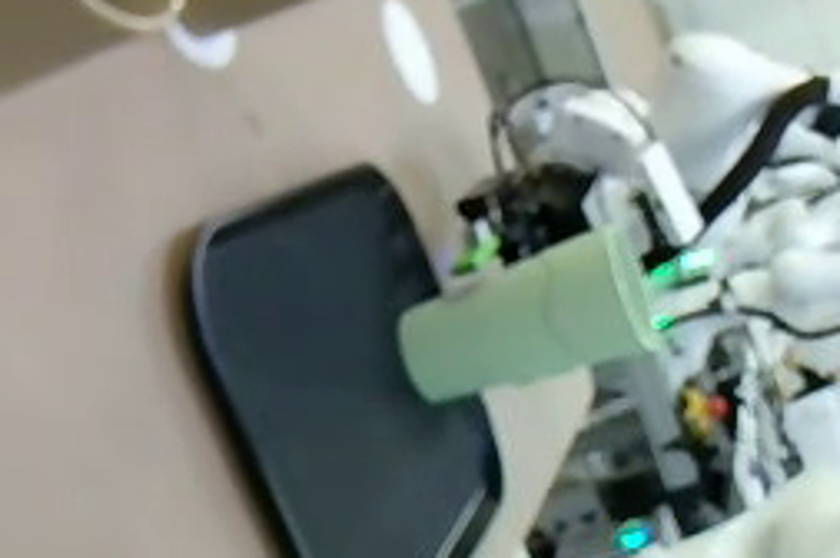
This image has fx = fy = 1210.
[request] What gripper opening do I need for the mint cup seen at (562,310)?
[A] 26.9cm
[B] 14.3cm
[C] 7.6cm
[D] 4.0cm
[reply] C
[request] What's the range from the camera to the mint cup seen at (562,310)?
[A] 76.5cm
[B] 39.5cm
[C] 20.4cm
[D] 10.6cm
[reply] A
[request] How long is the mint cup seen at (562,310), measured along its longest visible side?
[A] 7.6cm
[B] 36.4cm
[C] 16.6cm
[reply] C
